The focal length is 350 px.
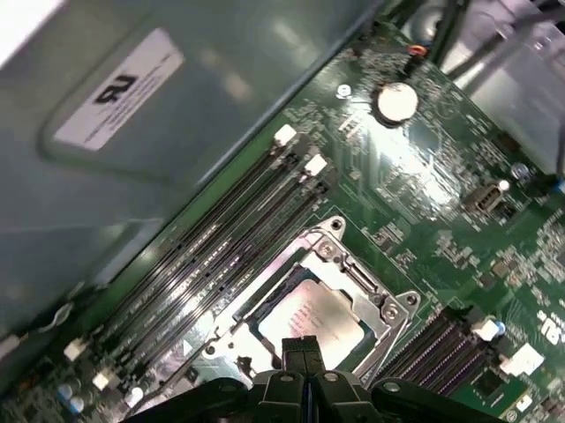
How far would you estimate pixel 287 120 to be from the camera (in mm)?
184

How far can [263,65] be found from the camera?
0.407ft

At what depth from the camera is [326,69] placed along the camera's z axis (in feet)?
0.599

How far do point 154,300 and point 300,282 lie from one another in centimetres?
7.7

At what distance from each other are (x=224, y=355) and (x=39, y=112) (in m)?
0.155

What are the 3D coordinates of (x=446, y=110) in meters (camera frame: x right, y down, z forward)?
(0.087, -0.055, 0.182)

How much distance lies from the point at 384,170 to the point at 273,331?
101 mm

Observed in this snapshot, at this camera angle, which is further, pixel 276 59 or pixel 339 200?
pixel 339 200

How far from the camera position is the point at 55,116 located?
0.209 feet

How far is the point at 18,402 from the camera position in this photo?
18.8 cm

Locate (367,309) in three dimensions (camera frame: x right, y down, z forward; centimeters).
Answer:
(4.4, 4.8, 17.7)

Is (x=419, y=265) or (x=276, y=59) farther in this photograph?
(x=419, y=265)

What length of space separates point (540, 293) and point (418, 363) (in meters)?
0.074

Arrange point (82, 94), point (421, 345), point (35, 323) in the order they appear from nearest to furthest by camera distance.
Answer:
point (82, 94) < point (35, 323) < point (421, 345)

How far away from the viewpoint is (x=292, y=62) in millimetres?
147

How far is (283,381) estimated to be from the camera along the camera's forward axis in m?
0.102

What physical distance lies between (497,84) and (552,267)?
0.343 feet

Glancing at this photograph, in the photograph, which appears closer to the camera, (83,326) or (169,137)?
(169,137)

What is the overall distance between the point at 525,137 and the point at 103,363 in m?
0.255

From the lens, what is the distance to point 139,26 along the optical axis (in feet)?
0.206

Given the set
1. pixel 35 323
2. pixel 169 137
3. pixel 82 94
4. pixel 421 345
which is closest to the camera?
pixel 82 94

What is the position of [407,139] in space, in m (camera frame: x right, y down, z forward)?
(0.066, -0.039, 0.182)

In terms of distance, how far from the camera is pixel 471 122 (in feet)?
0.597
